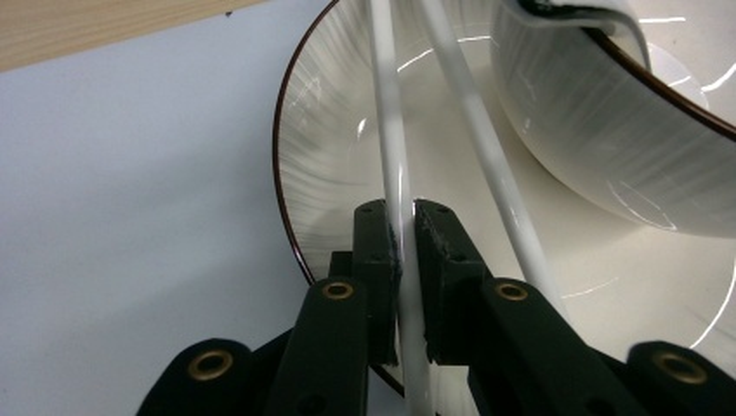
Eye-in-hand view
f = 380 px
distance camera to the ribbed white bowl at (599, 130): 7.7 cm
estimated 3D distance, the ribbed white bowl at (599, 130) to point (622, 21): 2.2 cm
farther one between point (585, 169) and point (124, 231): point (124, 231)
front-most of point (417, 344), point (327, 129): point (417, 344)
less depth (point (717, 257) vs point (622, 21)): point (622, 21)
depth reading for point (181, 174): 13.2 cm
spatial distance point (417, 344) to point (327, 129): 7.2 cm
